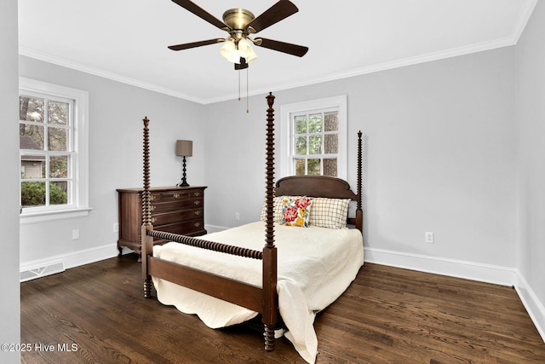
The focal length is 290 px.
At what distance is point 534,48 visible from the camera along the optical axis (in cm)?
239

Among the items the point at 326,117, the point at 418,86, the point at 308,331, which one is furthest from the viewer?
the point at 326,117

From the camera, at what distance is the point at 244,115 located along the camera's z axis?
491 cm

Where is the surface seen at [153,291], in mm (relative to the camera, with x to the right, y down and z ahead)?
(-1204, 1105, 2936)

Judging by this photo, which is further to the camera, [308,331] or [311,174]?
[311,174]

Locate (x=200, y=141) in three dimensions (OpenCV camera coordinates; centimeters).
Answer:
(-133, -74, 537)

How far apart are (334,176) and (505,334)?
95.8 inches

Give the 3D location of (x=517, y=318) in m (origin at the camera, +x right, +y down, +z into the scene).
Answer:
(1.99, 1.11, 2.36)

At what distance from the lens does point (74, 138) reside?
3.69 m

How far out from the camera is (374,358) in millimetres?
1854

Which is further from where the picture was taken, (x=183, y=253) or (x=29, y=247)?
(x=29, y=247)

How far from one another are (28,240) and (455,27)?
195 inches

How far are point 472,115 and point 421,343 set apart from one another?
97.2 inches

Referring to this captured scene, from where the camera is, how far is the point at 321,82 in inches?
163

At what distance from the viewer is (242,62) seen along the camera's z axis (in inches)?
99.3

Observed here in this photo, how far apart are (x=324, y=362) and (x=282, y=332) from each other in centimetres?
39

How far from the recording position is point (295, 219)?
3.68m

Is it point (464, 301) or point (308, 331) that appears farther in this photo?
point (464, 301)

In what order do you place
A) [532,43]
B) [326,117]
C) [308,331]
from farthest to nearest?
[326,117] → [532,43] → [308,331]

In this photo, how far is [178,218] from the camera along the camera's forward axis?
14.2 feet

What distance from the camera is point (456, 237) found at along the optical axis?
328 cm

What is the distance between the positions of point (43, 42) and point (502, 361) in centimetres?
479

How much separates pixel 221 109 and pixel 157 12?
8.93ft
